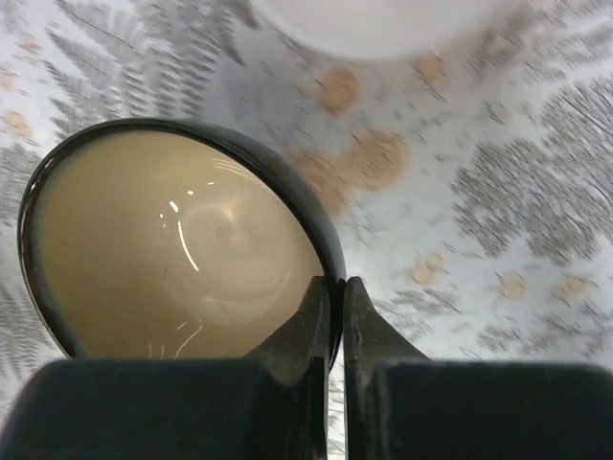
(1) Taking depth into account, what's the distance between the spot at <201, 343> and the spot at <404, 326>?
Solution: 11.6 centimeters
(2) What distance separates the spot at <57, 114> from the camera?
Solution: 26.4 centimeters
(3) is the spot at <225, 158> nearer to camera compared to the spot at <201, 343>
Solution: yes
